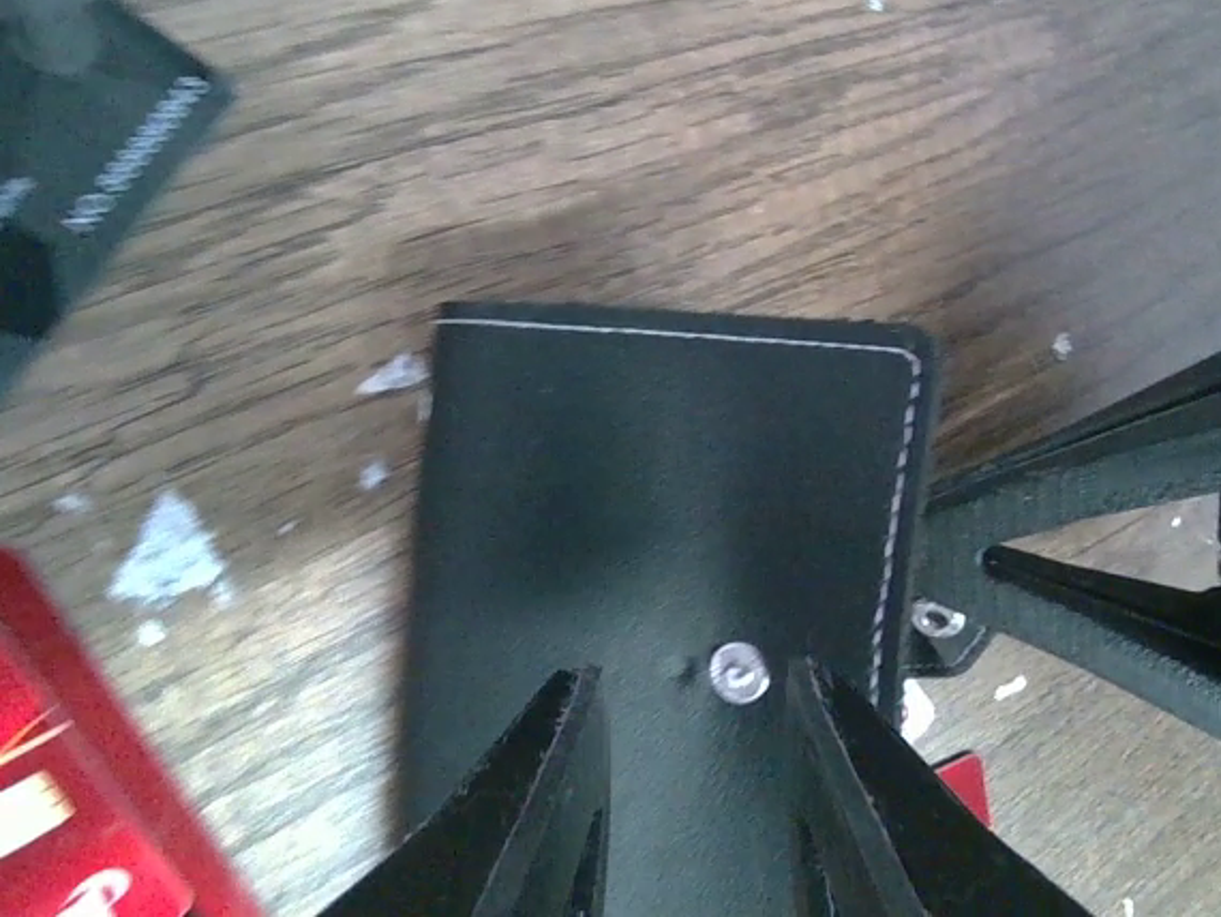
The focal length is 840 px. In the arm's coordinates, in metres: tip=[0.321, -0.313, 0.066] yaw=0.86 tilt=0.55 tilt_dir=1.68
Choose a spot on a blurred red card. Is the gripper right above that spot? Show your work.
Blurred red card: at (76, 800)
Where the gripper would land: (634, 654)
Error right in the picture ≈ -0.075 m
Error up in the picture ≈ -0.022 m
Picture right, in the arm's axes = (cos(yaw), sin(yaw)) = (cos(0.86), sin(0.86)) = (0.652, 0.758)
Picture up, in the arm's axes = (-sin(yaw), cos(yaw)) = (-0.758, 0.652)
Move = error right × picture right + error up × picture up = -0.075 × (0.652, 0.758) + (-0.022) × (-0.758, 0.652) = (-0.032, -0.071) m
New position = tip + move = (0.321, -0.313) + (-0.032, -0.071) = (0.289, -0.384) m
Length of the move = √((-0.032)² + (-0.071)²) = 0.078 m
Lined up (within 0.02 m)? 0.078 ≥ 0.02, so no
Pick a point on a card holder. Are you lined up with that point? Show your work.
Card holder: at (667, 470)
Where the gripper would land: (634, 654)
Error right in the picture ≈ 0.005 m
Error up in the picture ≈ 0.026 m
Picture right, in the arm's axes = (cos(yaw), sin(yaw)) = (cos(0.86), sin(0.86)) = (0.652, 0.758)
Picture up, in the arm's axes = (-sin(yaw), cos(yaw)) = (-0.758, 0.652)
Move = error right × picture right + error up × picture up = 0.005 × (0.652, 0.758) + 0.026 × (-0.758, 0.652) = (-0.016, 0.021) m
New position = tip + move = (0.321, -0.313) + (-0.016, 0.021) = (0.305, -0.292) m
Length of the move = √((-0.016)² + 0.021²) = 0.026 m
Lined up (within 0.02 m)? 0.026 ≥ 0.02, so no
